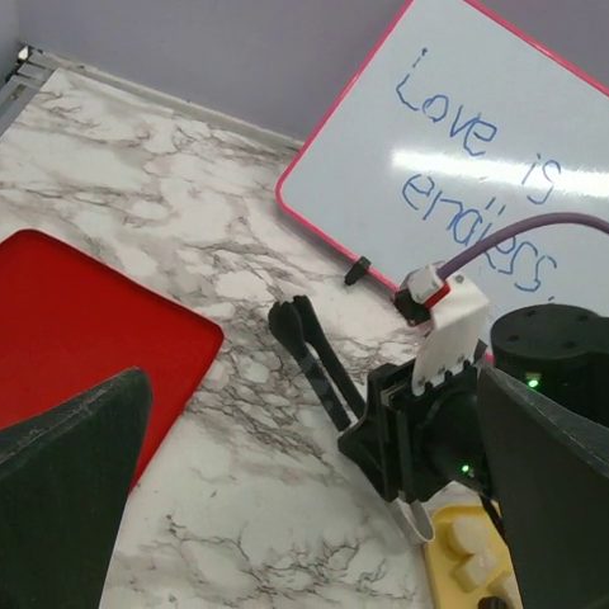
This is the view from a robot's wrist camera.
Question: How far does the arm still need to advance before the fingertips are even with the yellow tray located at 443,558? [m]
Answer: Along where the gripper points, the separation between its tips and the yellow tray located at 443,558 is 0.051 m.

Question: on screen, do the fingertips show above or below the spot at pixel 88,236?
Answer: In the photo, the fingertips are below the spot at pixel 88,236.

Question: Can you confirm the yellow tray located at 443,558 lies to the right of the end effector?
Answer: Yep

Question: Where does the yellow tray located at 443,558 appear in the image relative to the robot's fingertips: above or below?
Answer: In the image, the yellow tray located at 443,558 is below the robot's fingertips.

